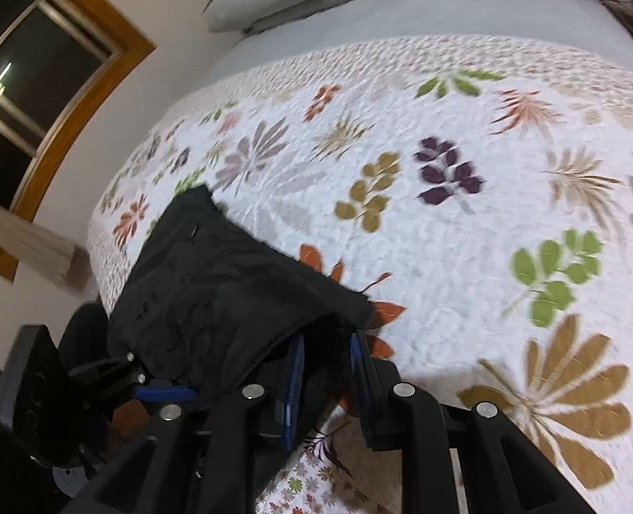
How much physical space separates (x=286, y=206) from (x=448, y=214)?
6.89 inches

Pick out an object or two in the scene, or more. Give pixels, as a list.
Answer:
- curtain (31, 241)

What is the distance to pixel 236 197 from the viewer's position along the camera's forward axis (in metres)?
0.38

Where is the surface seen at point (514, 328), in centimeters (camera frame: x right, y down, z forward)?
(12.7, 4.5, 13.8)

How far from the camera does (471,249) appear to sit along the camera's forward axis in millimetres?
178

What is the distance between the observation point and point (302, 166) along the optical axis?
326mm

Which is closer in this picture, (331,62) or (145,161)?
(331,62)

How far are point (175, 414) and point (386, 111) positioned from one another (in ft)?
1.15

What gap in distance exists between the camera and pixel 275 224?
0.977 feet

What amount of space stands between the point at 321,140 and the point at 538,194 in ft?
0.86

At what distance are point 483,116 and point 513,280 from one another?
182mm

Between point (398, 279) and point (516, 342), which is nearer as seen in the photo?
point (516, 342)

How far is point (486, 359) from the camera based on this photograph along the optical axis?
0.14 meters

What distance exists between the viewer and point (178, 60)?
1.28 metres

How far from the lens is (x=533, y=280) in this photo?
0.468 feet

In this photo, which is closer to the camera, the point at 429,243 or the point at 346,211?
the point at 429,243

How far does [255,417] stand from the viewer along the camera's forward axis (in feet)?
0.22

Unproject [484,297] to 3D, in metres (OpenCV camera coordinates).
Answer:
(0.113, 0.026, 0.158)
